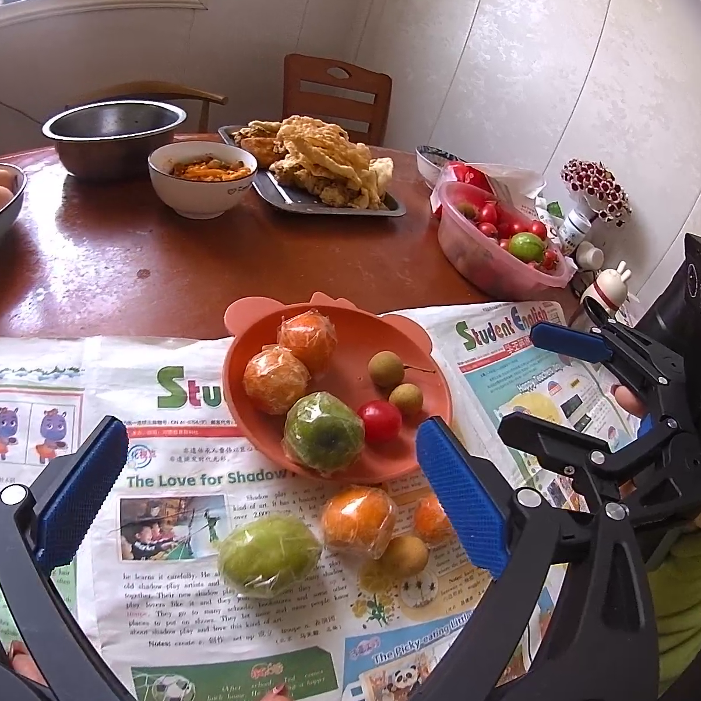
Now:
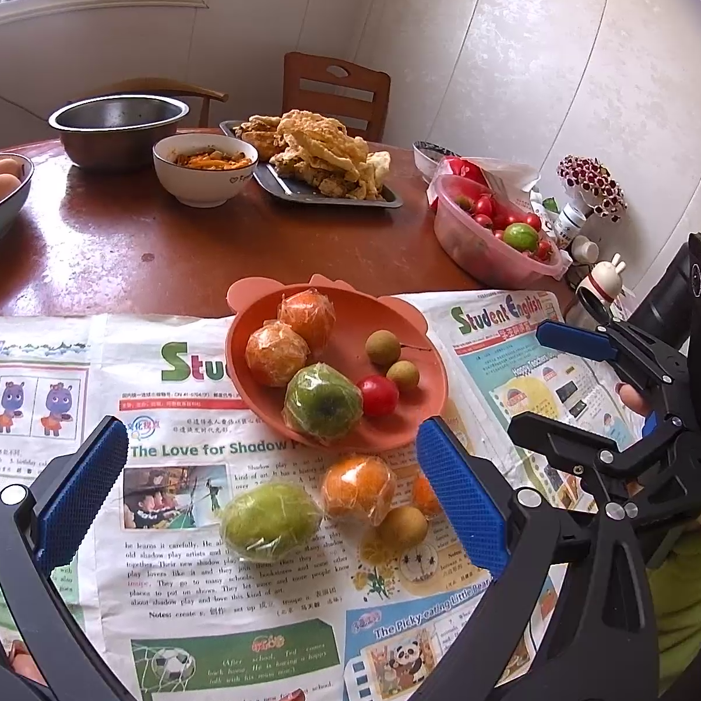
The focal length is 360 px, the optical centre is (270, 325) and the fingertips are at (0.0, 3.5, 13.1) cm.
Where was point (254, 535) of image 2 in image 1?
[252, 572]
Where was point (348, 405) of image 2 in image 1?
[349, 438]
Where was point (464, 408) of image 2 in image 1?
[468, 430]
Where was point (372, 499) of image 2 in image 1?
[373, 533]
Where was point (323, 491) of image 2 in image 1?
[323, 523]
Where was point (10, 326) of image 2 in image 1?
[3, 348]
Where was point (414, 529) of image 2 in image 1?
[415, 560]
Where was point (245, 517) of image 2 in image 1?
[243, 555]
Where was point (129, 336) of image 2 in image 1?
[123, 360]
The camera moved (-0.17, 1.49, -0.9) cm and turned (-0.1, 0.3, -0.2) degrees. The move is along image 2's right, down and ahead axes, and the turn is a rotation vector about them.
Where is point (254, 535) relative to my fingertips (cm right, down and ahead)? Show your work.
In image 1: (252, 572)
Lens distortion: too large to triangulate
Depth by eye: about 13.8 cm
Right of the camera: about -0.7 cm
Down from the camera: about 9.2 cm
Offset = (right, down, depth) - fingertips = (-0.7, 9.2, 13.8) - (0.0, 3.5, 13.1) = (-0.7, 5.7, 0.7) cm
Would the fingertips close on that exact spot? no
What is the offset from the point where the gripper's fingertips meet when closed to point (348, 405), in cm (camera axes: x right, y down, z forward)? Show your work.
In image 1: (349, 438)
Lens distortion: too large to triangulate
Depth by eye: about 17.9 cm
Right of the camera: about 4.0 cm
Down from the camera: about 4.1 cm
Offset = (right, down, depth) - fingertips = (4.0, 4.1, 17.9) - (0.0, 3.5, 13.1) = (4.0, 0.6, 4.8) cm
Would the fingertips close on that exact spot? no
